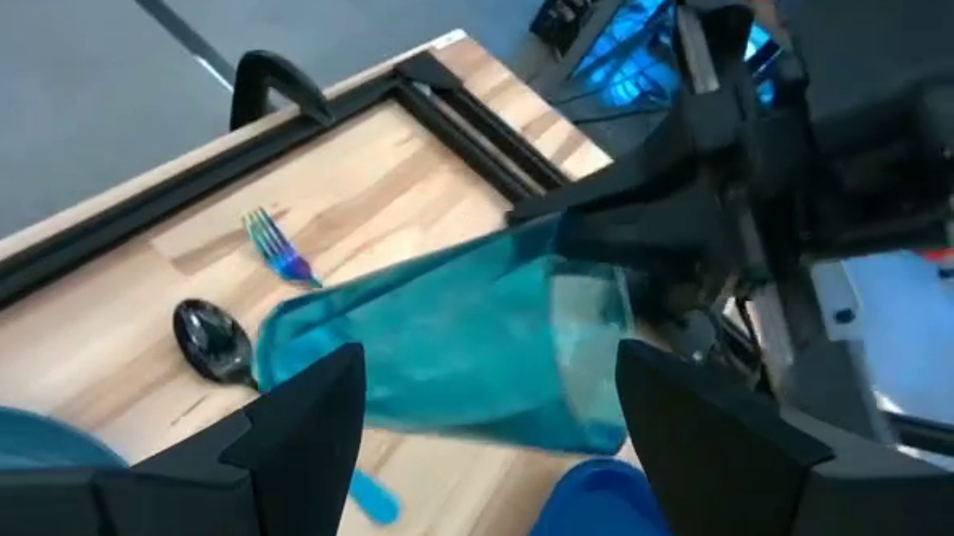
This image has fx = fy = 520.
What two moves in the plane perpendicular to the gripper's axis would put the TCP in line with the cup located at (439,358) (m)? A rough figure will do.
The gripper should go 0.01 metres left and 0.03 metres down.
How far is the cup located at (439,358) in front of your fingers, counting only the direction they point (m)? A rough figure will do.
That'd be 0.05 metres.
